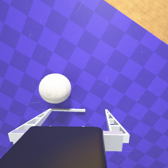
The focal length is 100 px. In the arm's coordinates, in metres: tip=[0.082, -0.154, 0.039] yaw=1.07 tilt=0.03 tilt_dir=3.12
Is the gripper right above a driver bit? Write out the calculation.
Driver bit: at (68, 110)
Where the gripper would land: (82, 98)
Error right in the picture ≈ -0.031 m
Error up in the picture ≈ -0.025 m
Picture right, in the arm's axes = (cos(yaw), sin(yaw)) = (cos(1.07), sin(1.07)) = (0.480, 0.877)
Picture up, in the arm's axes = (-sin(yaw), cos(yaw)) = (-0.877, 0.480)
Move = error right * picture right + error up * picture up = -0.031 * (0.480, 0.877) + (-0.025) * (-0.877, 0.480) = (0.007, -0.039) m
New position = tip + move = (0.082, -0.154) + (0.007, -0.039) = (0.089, -0.193) m
Distance to move = sqrt(0.007^2 + (-0.039)^2) = 0.040 m
Lined up (within 0.02 m)? 0.040 >= 0.02, so no
